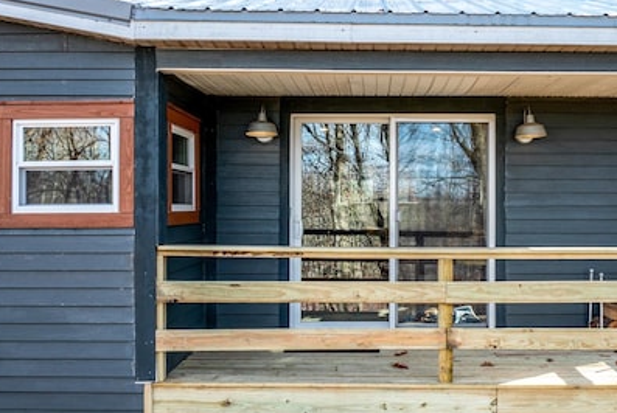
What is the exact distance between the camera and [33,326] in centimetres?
392

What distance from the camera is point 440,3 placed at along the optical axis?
4.24 metres

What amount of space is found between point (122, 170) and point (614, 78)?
3.56 meters

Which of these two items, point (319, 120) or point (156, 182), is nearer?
point (156, 182)

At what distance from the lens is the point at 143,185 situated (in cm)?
382

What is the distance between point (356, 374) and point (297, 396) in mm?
508

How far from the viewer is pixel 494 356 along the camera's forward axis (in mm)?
4298

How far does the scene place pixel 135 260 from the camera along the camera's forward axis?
3802 millimetres

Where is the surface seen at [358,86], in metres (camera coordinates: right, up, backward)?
(0.43, 1.01, -4.69)

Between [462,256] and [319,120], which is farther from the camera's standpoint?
[319,120]

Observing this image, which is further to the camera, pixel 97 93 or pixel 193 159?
pixel 193 159

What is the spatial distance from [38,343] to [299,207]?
2.37 metres

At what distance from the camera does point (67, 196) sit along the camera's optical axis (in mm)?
3948

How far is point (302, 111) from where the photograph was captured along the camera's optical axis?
5210mm

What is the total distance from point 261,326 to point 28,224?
6.91ft

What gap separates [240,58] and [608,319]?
12.5 ft

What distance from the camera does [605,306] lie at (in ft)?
15.4

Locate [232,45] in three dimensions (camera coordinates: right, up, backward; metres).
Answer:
(-0.49, 1.06, -3.79)

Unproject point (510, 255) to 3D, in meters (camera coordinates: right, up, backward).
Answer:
(1.34, -0.32, -3.54)

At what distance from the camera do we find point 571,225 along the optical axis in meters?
4.84

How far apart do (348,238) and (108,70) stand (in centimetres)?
246
